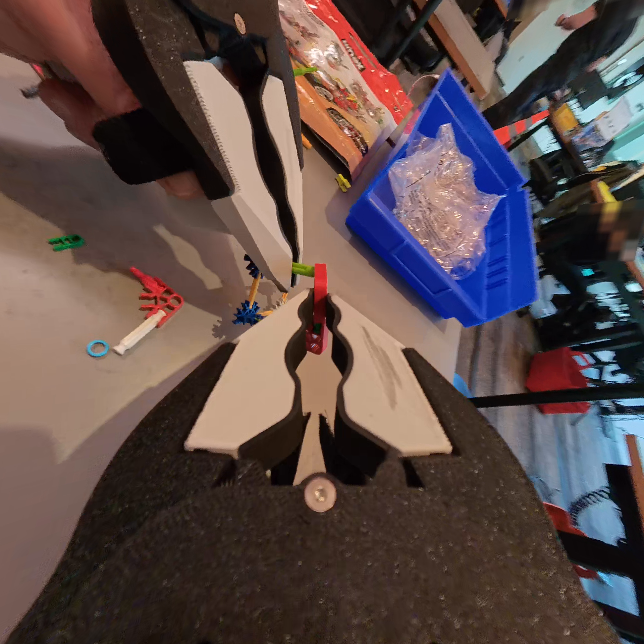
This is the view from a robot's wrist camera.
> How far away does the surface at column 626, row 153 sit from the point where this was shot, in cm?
approximately 480.6 centimetres
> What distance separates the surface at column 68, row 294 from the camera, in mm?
approximately 150 millimetres
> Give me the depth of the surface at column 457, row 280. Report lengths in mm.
approximately 384 millimetres
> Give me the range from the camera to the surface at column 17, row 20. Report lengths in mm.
approximately 87 millimetres
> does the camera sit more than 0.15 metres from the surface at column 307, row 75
yes
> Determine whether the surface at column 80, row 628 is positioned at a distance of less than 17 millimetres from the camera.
no
